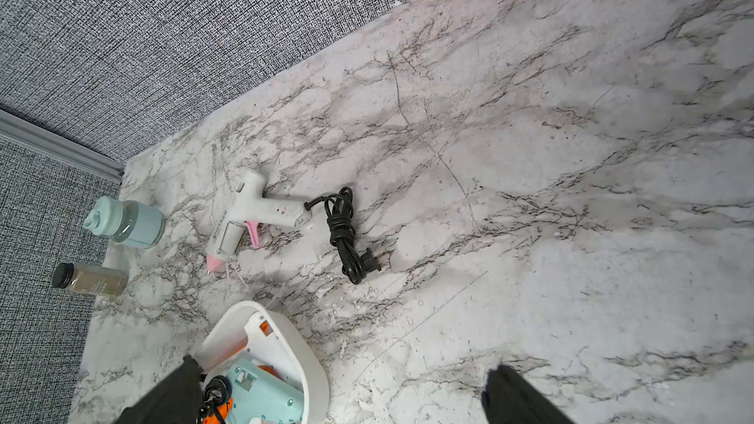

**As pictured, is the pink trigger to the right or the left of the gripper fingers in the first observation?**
left

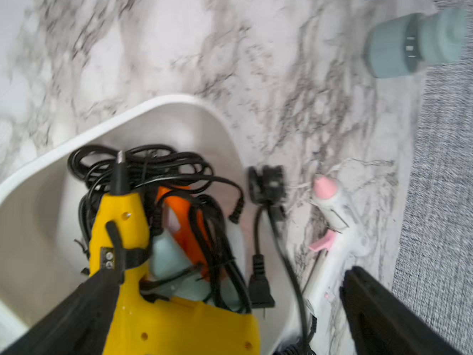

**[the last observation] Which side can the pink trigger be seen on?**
right

